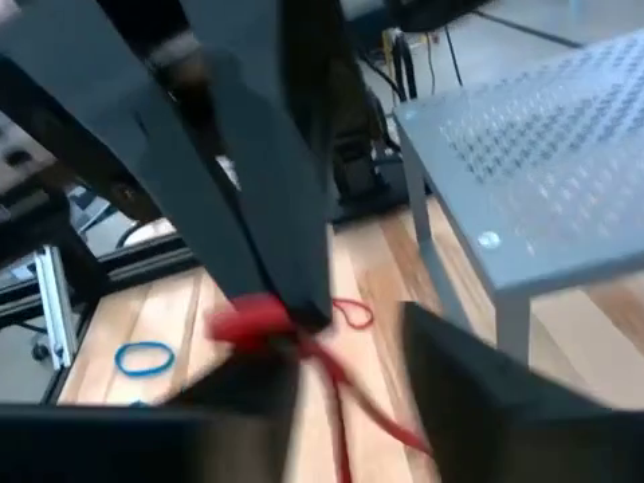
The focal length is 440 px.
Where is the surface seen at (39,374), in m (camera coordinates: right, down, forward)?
(-1.182, 0.559, 1.775)

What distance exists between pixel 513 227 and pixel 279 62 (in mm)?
170

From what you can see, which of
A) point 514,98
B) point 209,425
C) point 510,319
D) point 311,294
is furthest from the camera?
point 514,98

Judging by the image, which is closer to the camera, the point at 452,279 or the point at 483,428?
the point at 483,428

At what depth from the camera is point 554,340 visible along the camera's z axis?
12.99 inches

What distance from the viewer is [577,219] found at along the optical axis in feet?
0.667

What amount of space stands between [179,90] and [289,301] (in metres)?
0.062

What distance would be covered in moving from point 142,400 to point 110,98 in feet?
1.259

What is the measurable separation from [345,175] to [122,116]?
443 mm

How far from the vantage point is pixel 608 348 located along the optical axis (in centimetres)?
31.3

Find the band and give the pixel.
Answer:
(254,322)

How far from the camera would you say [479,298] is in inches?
15.00

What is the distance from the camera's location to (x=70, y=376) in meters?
0.449

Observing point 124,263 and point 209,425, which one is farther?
point 124,263

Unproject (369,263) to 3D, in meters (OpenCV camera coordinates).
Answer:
(0.050, 0.023, 0.459)

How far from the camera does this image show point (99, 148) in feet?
0.313

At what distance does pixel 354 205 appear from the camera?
51.8 centimetres

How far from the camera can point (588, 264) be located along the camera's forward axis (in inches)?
7.20
